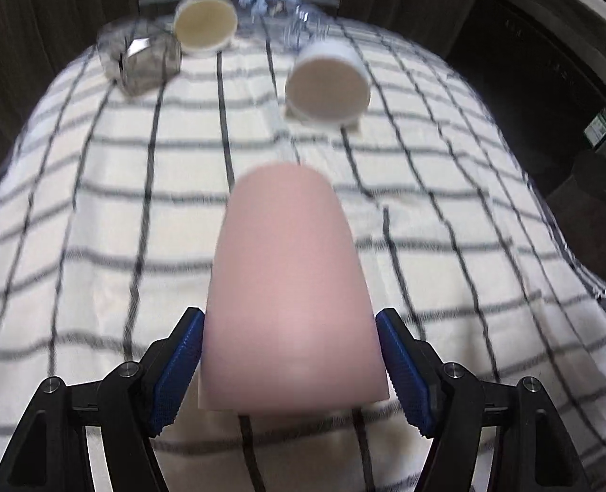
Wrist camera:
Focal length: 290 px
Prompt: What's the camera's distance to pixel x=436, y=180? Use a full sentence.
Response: Seen from the camera, pixel x=436, y=180 lies at a depth of 0.233m.

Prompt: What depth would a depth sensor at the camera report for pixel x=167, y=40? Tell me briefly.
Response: Along the camera's viewing axis, pixel x=167, y=40 is 0.196m out.

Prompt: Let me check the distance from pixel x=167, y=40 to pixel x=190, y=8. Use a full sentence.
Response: A straight line from pixel x=167, y=40 to pixel x=190, y=8 would be 0.067m long.

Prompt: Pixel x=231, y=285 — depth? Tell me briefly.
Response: Pixel x=231, y=285 is at a depth of 0.097m.

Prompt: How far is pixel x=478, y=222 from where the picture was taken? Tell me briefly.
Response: The picture puts pixel x=478, y=222 at a depth of 0.221m.

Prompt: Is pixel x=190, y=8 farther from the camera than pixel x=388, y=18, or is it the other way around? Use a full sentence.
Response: As for pixel x=190, y=8 and pixel x=388, y=18, the farther away is pixel x=388, y=18.

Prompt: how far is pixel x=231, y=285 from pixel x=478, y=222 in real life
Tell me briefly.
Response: Straight-line distance, pixel x=478, y=222 to pixel x=231, y=285: 0.219m.

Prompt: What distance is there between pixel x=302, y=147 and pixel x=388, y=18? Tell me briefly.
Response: Between pixel x=302, y=147 and pixel x=388, y=18, the distance is 0.818m.

